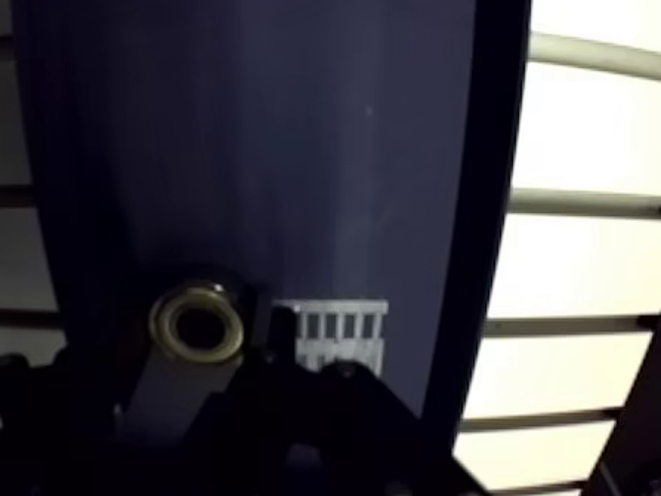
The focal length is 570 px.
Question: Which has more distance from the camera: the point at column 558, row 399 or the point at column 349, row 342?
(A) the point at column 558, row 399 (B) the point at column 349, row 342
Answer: (A)

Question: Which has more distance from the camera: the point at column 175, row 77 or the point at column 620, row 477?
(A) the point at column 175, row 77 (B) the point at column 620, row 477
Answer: (B)

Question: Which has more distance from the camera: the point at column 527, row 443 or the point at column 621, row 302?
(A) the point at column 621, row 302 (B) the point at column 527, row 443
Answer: (B)

